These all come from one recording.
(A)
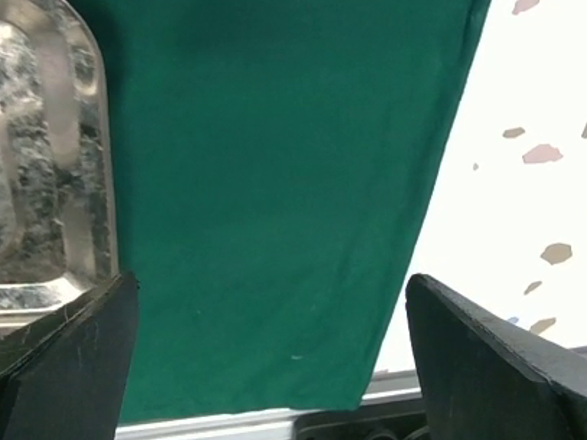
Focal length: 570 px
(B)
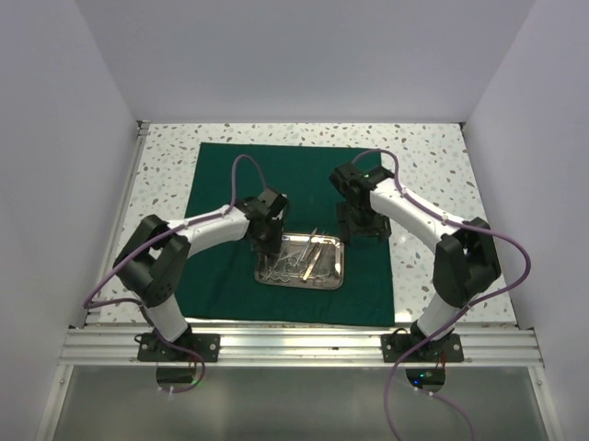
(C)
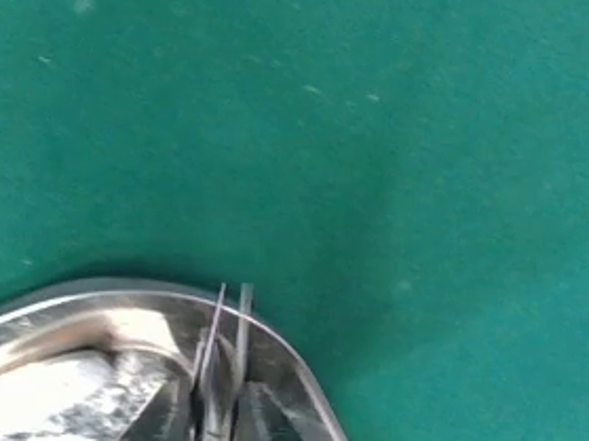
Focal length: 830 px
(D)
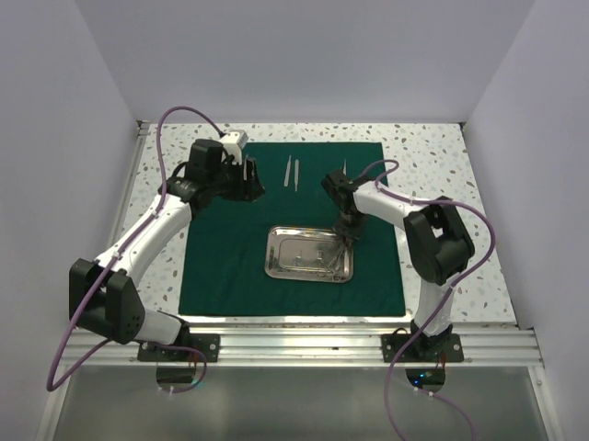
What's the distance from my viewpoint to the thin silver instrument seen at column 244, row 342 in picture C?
14.0 centimeters
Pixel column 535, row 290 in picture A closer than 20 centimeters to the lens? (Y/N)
N
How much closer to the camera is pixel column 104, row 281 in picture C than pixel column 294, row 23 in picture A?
5.7 centimeters
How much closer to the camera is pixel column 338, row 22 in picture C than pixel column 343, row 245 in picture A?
14.7 centimeters
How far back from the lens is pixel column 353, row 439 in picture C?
16.2 centimeters
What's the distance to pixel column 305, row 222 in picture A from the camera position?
25.1 centimeters
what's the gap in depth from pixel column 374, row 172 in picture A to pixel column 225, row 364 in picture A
6.6 centimeters
